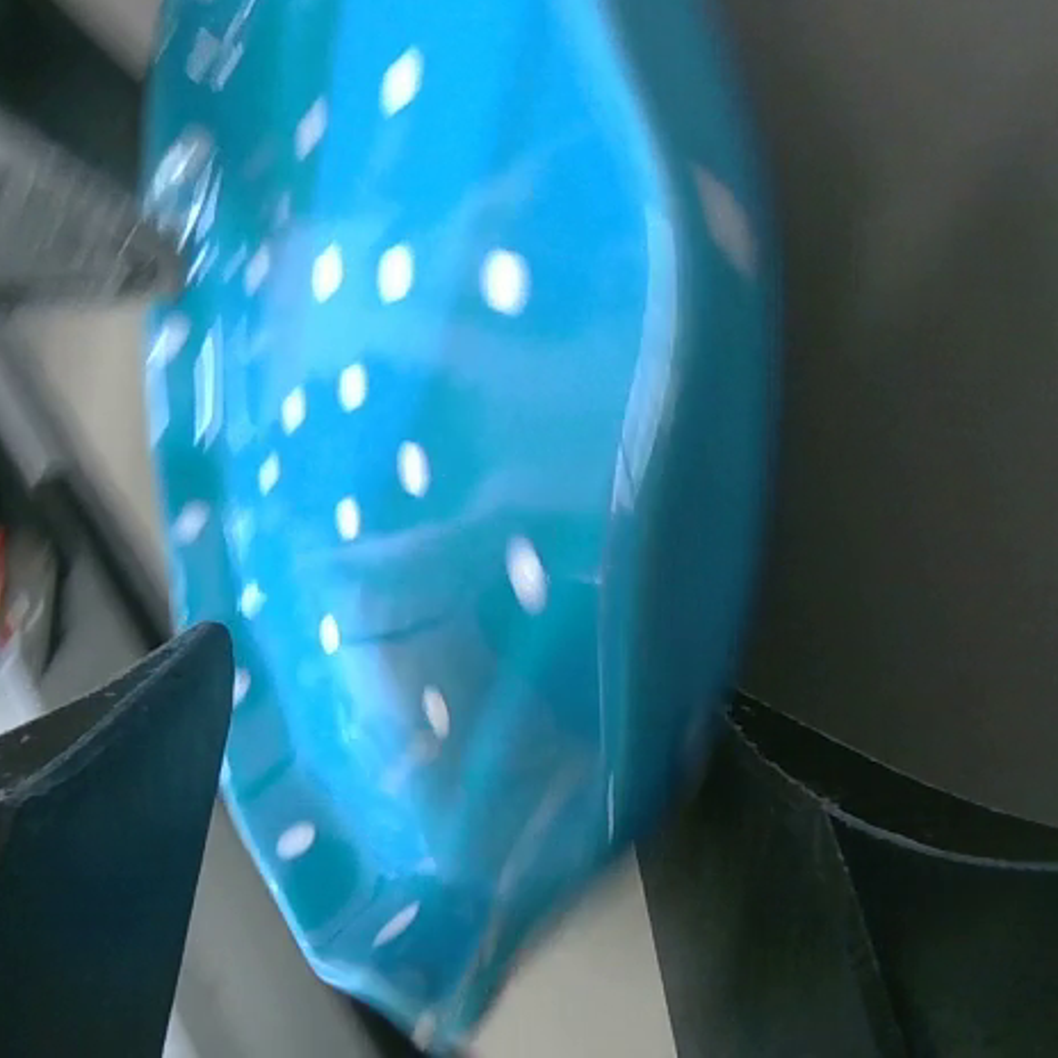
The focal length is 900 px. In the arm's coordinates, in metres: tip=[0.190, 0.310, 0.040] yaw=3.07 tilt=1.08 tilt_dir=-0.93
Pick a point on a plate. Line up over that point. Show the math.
Plate: at (443, 306)
Spot straight below the gripper: (447, 633)
Gap right in the picture ≈ -0.006 m
Gap up in the picture ≈ 0.056 m
Picture right, in the arm's axes = (cos(yaw), sin(yaw)) = (cos(3.07), sin(3.07)) = (-0.997, 0.072)
Picture up, in the arm's axes = (-sin(yaw), cos(yaw)) = (-0.072, -0.997)
Move = gap right × picture right + gap up × picture up = -0.006 × (-0.997, 0.072) + 0.056 × (-0.072, -0.997) = (0.002, -0.056) m
Target = tip + move = (0.190, 0.310) + (0.002, -0.056) = (0.192, 0.254) m
Distance to move = √(0.002² + (-0.056)²) = 0.056 m
Lined up to begin with (within 0.02 m)? 0.056 ≥ 0.02, so no
